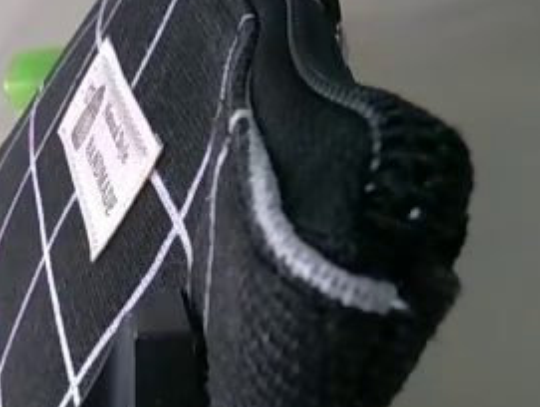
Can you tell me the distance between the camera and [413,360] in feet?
0.190

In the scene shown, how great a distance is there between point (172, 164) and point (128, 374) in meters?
0.068

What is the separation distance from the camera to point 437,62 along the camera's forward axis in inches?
10.38

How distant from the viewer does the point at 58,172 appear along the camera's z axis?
179 mm

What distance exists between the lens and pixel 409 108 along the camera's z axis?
0.065 m

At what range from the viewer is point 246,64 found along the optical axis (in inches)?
3.63

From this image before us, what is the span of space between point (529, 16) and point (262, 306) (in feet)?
0.781

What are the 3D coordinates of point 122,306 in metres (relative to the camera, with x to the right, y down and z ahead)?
(-0.025, 0.017, 0.128)

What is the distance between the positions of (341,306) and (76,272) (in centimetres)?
10.5

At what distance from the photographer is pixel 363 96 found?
0.069 m

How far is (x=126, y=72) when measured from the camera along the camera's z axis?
0.162 metres

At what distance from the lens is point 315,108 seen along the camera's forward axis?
0.231ft

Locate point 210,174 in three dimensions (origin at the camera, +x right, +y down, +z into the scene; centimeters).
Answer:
(-0.9, -0.4, 11.9)

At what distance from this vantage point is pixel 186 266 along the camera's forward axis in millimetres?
116

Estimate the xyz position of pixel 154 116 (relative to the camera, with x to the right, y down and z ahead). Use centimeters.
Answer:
(-2.1, -1.6, 14.5)
